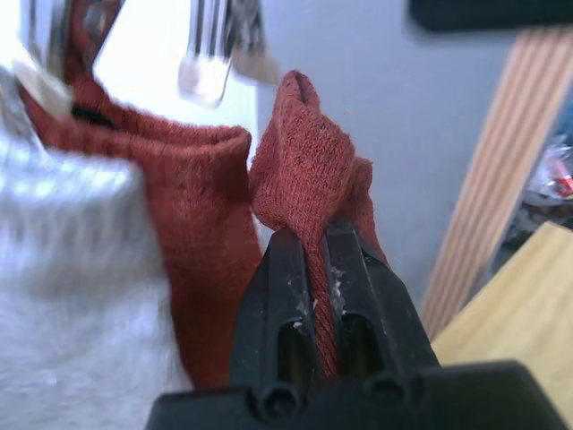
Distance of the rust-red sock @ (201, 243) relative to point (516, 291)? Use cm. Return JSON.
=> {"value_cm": 30.4}
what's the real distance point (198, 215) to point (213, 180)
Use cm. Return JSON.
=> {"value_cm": 1.1}
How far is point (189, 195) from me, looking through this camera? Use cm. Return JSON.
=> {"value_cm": 9.8}
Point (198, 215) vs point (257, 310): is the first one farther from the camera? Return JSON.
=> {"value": true}
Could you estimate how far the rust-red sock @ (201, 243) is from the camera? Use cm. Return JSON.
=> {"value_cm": 10.4}
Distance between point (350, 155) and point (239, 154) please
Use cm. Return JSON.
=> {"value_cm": 3.4}
